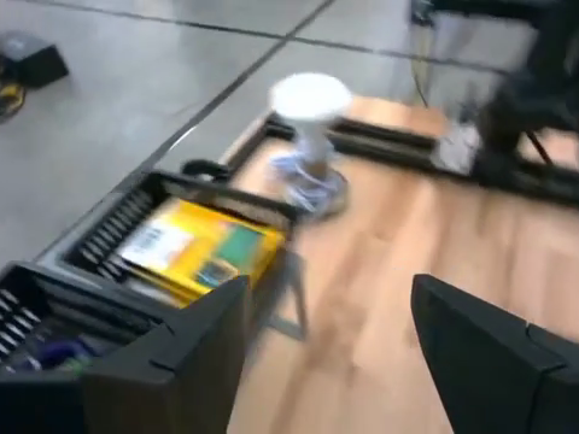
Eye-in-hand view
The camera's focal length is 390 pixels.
Compare point 232,117 with point 349,281: which one is closer to the camera?
Answer: Point 349,281.
Tell me the distance from the viewpoint to point 155,262. Measure in centimetres.
Answer: 30.2 centimeters.
I'm trying to figure out if point 169,141 or point 542,33 is closer to the camera. Which?
Answer: Point 542,33.
How far off is point 349,281 from point 577,77? Measure in centimetres.
Answer: 33.6 centimeters.
